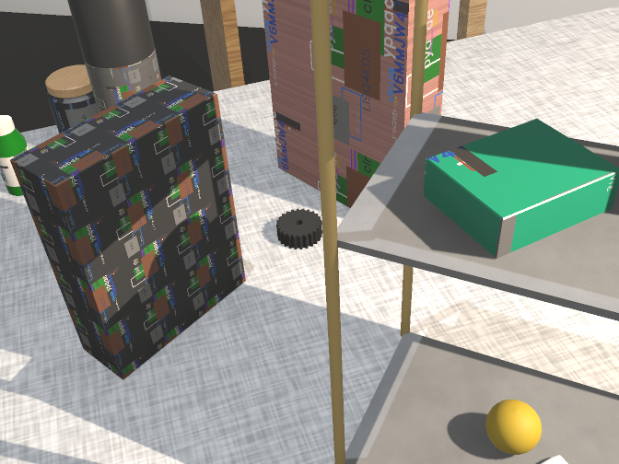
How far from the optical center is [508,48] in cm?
114.8

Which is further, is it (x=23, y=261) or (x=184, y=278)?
(x=23, y=261)

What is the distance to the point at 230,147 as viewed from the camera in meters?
0.96

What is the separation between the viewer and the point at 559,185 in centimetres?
39.8

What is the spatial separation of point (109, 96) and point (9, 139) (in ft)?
0.45

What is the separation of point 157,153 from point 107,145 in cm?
4.4

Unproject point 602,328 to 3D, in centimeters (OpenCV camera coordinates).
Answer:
(28.0, 9.2, 67.8)

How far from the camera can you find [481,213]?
1.291 feet

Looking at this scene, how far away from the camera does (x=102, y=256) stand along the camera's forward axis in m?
0.57

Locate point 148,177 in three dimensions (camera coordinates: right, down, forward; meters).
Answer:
(-0.135, -0.046, 0.582)

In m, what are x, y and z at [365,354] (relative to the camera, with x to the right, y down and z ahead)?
(0.053, 0.117, 0.666)

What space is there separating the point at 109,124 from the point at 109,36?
27.0cm

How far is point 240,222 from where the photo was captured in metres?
0.83

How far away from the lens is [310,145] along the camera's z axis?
839mm

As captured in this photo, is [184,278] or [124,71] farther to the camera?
[124,71]

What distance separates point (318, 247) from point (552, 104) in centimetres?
44.3

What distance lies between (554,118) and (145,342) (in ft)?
2.10

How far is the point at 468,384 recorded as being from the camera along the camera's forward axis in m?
0.63

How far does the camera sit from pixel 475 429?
1.939ft

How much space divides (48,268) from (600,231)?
0.60 m
